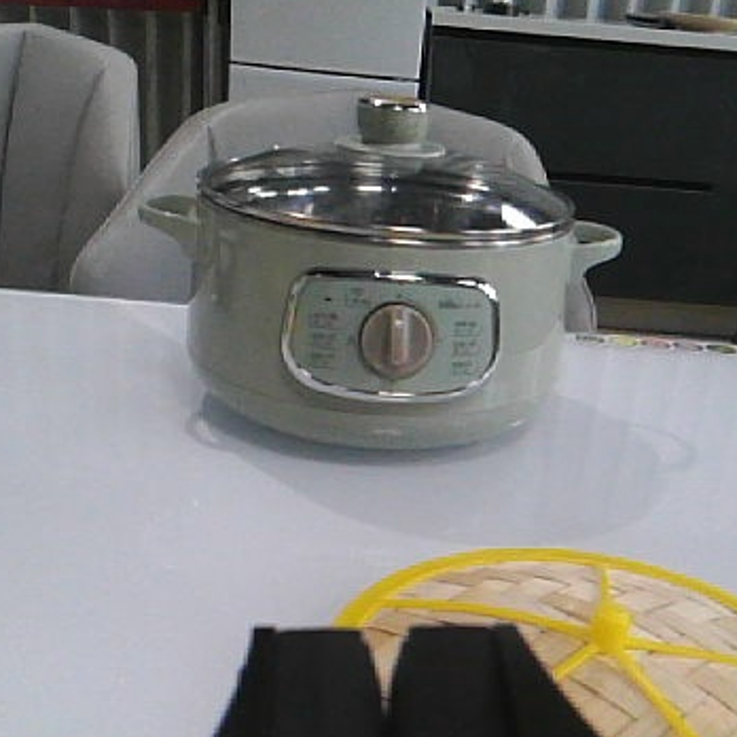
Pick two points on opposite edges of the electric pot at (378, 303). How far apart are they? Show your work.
Real size ≈ 18.1 cm
Edge pixels: (380, 153), (380, 445)
Apparent size = 445 - 153 = 292 px
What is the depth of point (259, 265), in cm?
58.2
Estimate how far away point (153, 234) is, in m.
0.970
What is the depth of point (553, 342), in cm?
64.4
